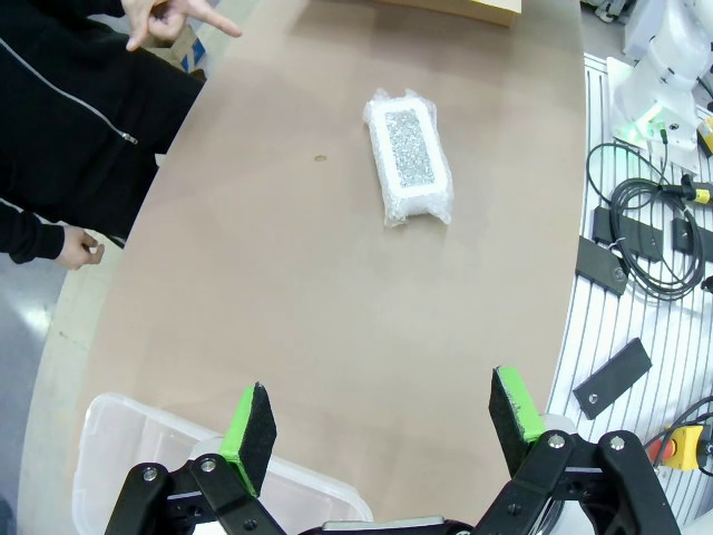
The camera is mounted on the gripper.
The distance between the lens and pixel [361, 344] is 461 mm.
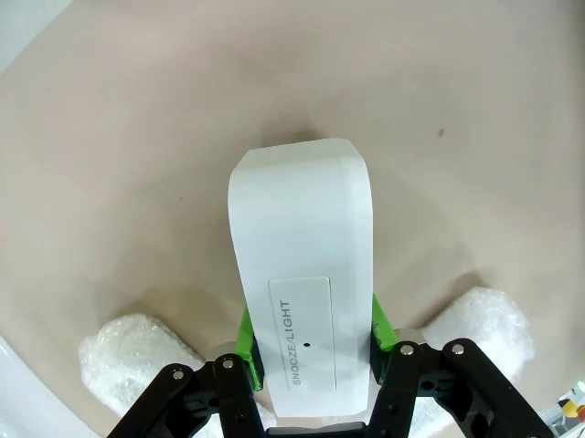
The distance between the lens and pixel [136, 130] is 176 mm.
